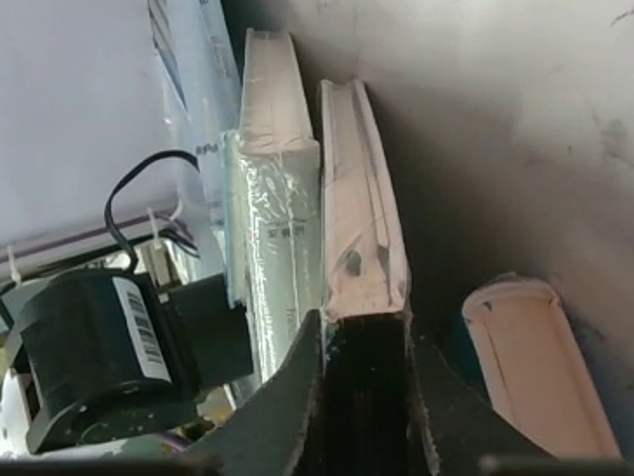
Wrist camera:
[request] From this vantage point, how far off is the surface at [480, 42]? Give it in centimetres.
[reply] 16.0 cm
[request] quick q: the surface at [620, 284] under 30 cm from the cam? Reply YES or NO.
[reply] YES
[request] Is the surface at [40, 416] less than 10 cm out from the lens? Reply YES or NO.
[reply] NO
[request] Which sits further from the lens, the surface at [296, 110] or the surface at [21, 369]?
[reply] the surface at [21, 369]
